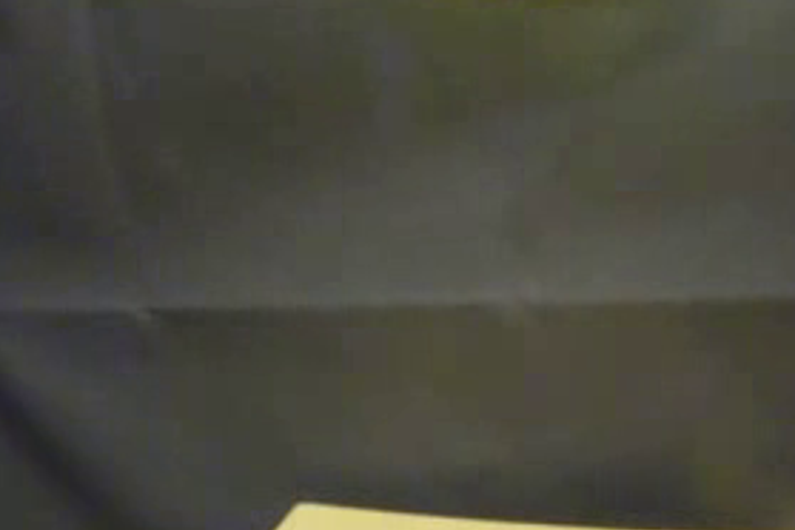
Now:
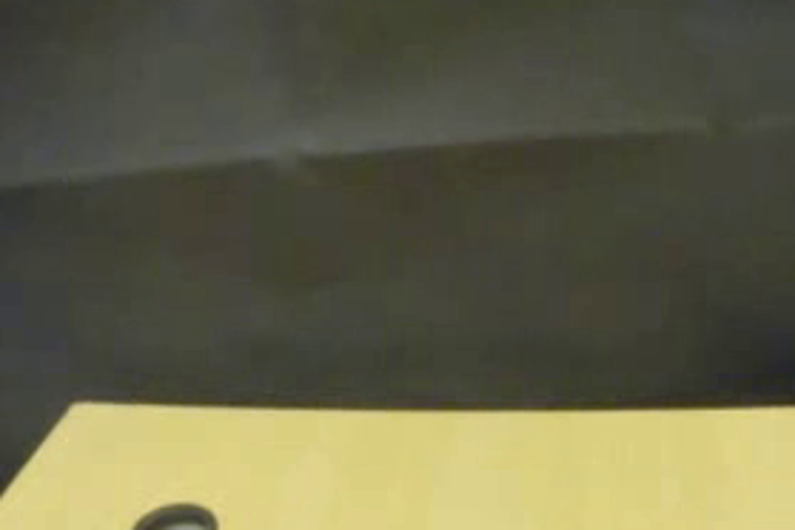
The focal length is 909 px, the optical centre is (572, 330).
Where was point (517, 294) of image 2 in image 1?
[725, 425]
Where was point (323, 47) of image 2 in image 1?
[557, 191]
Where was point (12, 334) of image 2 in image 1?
[241, 448]
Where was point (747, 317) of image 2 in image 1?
out of view
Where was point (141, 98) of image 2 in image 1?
[382, 228]
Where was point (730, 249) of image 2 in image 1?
out of view
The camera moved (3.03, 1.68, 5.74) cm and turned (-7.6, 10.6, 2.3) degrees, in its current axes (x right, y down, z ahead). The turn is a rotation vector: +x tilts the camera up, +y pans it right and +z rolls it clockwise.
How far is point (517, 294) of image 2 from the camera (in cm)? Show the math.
Same point in image 1: (725, 425)
Lens distortion: too large to triangulate
Depth by eye ≈ 65.5 cm
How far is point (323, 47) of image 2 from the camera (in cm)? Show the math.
Same point in image 1: (557, 191)
Lens distortion: too large to triangulate
Depth by eye ≈ 55.9 cm
